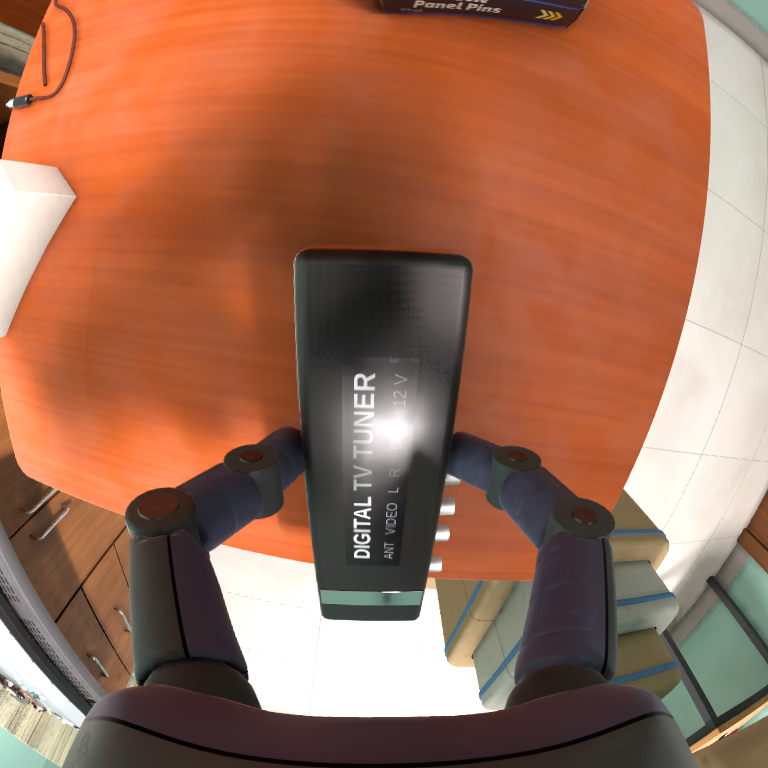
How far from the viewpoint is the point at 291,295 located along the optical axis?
187mm

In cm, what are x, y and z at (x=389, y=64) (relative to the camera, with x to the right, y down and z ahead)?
(0.3, -16.3, 14.7)

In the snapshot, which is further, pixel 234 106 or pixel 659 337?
pixel 659 337

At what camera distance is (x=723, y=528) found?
1113mm

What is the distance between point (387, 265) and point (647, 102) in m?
0.217

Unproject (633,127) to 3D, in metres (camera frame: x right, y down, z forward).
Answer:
(0.146, -0.150, 0.153)

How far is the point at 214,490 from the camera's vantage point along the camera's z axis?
9.0 cm

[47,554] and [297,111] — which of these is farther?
[47,554]

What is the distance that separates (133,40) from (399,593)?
34.7 cm

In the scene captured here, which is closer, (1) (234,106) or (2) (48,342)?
(1) (234,106)

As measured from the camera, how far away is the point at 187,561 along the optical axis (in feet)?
0.212

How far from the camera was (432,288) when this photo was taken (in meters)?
0.100

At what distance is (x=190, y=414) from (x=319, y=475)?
12.7cm

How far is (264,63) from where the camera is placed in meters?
0.144

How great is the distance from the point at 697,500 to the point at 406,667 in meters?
1.342

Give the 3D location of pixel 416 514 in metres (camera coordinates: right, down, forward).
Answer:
(0.012, 0.047, 0.133)

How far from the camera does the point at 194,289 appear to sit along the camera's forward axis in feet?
0.606

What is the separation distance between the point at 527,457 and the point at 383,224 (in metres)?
0.128

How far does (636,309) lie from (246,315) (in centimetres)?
22.3

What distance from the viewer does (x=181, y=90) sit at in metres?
0.146

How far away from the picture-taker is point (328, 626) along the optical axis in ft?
3.877

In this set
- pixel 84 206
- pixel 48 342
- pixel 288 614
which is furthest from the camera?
pixel 288 614

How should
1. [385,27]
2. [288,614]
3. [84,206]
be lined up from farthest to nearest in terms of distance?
[288,614] → [84,206] → [385,27]
